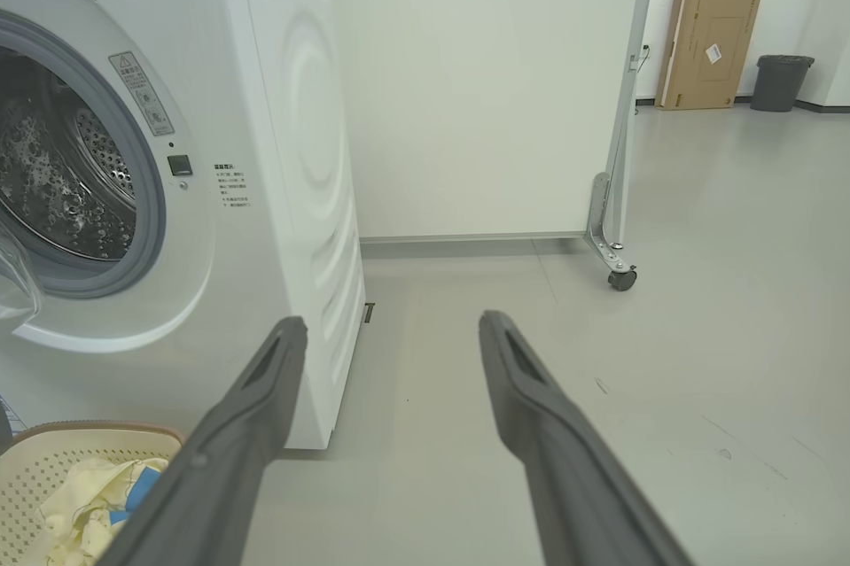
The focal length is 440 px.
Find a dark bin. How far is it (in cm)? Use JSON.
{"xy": [783, 70], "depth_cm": 250.6}
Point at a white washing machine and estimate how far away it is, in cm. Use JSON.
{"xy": [121, 73], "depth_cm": 42.4}
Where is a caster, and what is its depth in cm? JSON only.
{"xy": [621, 281], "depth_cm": 103.5}
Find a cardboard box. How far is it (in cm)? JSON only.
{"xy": [712, 8], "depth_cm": 243.4}
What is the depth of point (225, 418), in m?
0.08
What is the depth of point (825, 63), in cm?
247.4
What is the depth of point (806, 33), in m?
2.59
